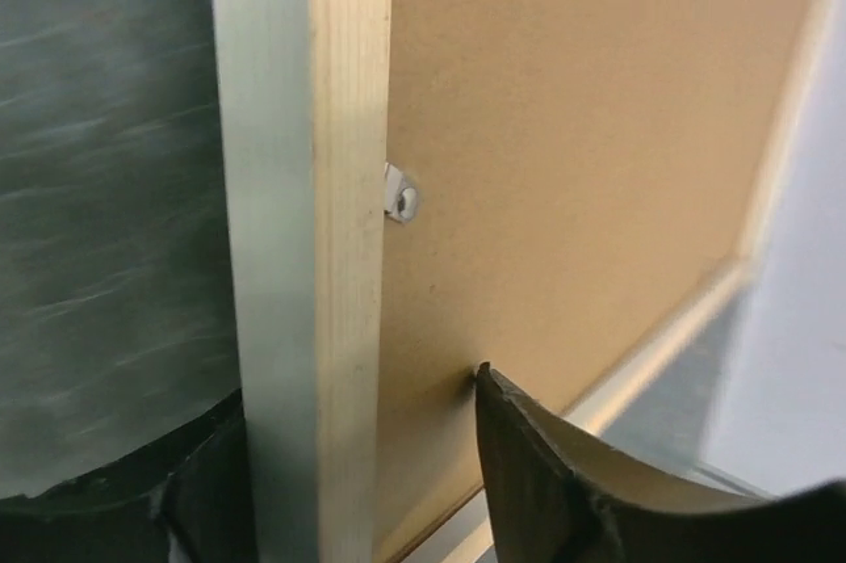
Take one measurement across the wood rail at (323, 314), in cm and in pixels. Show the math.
True size ≈ 2.5 cm
Opposite edges: (237, 314), (380, 314)
Size in the image = 380 - 237 = 143 px
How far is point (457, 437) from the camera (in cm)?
16.4
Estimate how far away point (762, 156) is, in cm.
34.8
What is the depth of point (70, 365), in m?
0.126
